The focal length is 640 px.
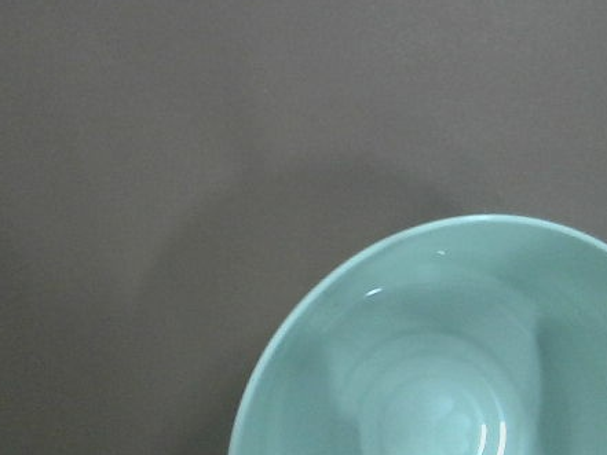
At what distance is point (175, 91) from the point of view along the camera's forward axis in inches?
6.86

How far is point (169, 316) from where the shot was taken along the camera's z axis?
6.82 inches

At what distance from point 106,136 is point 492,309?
11.5 cm

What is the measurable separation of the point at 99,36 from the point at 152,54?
1.5 cm

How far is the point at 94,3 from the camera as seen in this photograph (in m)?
0.173

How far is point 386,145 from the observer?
0.184 meters

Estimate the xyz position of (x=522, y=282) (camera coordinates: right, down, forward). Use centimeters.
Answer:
(5.8, 1.4, 17.1)

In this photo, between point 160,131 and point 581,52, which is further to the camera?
point 581,52

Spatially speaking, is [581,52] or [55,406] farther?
[581,52]

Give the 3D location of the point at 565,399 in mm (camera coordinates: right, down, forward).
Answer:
(71, 47, 177)

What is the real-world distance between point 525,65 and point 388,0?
0.046 meters

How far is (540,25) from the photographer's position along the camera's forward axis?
0.638 feet

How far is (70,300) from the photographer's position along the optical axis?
17.1 centimetres

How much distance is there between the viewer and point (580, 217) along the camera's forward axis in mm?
192

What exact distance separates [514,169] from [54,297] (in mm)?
135

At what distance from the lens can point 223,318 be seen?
0.175 metres

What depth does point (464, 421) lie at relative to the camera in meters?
0.181

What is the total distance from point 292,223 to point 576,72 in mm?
100

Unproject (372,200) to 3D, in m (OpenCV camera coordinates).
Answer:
(0.020, -0.008, 0.183)

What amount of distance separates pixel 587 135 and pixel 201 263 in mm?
122
